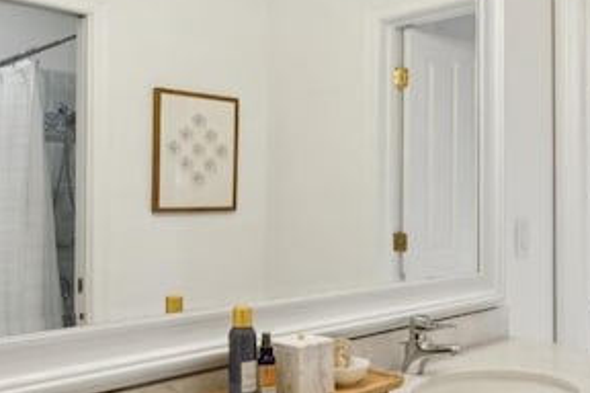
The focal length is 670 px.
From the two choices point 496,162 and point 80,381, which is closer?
point 80,381

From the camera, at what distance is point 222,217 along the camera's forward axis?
1.32 m

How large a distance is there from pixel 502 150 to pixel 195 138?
3.40 feet

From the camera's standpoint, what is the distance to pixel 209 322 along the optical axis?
4.10 ft

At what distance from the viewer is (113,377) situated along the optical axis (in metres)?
1.10

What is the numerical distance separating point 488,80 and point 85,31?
119cm

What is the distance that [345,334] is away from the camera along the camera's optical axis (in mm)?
1484

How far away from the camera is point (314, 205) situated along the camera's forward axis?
4.86ft

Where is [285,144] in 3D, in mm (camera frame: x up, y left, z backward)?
(109, 15, -1424)

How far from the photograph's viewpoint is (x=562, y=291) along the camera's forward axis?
219 centimetres

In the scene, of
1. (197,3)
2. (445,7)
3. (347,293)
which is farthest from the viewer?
(445,7)

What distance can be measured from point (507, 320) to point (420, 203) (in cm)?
52

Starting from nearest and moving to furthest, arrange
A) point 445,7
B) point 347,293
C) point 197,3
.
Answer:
point 197,3, point 347,293, point 445,7

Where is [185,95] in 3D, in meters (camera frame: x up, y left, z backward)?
(0.19, 0.20, -1.26)

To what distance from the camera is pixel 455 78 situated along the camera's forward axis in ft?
6.02

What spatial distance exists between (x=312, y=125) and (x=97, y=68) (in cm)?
50

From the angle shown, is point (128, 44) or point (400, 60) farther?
point (400, 60)

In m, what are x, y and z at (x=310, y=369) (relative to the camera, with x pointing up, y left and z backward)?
(-0.30, -0.03, -1.15)

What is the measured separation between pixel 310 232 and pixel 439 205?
49cm

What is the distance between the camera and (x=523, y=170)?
2.07m

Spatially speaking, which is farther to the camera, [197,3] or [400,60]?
[400,60]

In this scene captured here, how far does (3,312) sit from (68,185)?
0.22 m

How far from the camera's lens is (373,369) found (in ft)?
4.90
